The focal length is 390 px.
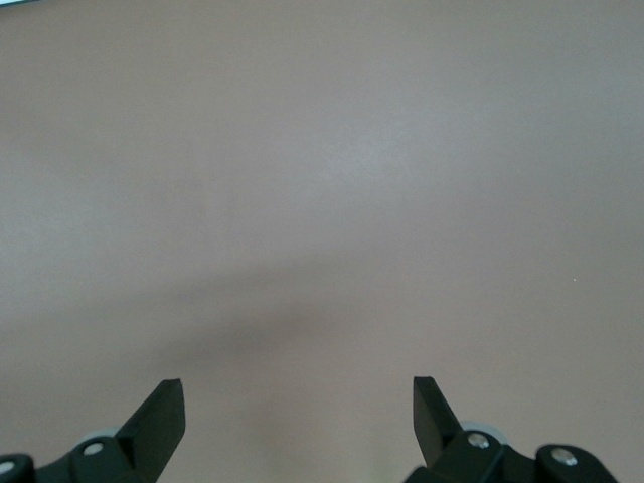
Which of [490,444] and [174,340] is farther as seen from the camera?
[174,340]

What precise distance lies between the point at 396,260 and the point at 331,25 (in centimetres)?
39.0

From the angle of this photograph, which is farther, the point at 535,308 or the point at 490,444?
the point at 535,308

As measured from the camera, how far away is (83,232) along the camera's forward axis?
637 mm

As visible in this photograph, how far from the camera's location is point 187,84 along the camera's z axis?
621 mm

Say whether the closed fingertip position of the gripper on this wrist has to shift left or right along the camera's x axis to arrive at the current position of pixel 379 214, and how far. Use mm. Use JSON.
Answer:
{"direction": "right", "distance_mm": 100}

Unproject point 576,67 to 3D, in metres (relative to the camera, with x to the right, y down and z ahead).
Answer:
(0.397, -0.277, 0.609)

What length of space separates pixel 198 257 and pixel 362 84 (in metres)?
0.39

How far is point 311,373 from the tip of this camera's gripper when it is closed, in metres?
0.52

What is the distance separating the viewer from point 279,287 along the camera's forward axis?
2.117 feet

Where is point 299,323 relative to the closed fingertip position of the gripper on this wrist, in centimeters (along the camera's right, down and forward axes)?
(-3.1, 7.4, 48.4)

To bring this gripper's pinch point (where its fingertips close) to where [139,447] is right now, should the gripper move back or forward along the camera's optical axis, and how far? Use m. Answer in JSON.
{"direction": "back", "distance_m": 0.049}

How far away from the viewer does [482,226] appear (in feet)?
2.06

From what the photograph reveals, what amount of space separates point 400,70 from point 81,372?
724 millimetres

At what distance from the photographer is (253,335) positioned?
650 mm

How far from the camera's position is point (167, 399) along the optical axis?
5.37 inches

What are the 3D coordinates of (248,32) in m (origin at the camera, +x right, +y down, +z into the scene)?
(-0.123, -0.337, 0.620)

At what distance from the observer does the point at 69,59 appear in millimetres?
620

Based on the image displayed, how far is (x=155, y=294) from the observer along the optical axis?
645 millimetres

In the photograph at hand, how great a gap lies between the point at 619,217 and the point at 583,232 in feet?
0.20

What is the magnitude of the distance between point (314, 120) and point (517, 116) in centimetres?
32.3

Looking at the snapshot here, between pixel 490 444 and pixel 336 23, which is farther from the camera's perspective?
pixel 336 23

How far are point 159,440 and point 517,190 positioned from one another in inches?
24.91

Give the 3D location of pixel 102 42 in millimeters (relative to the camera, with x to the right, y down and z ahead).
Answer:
(-359, -323, 622)

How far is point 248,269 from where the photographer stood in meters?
0.64
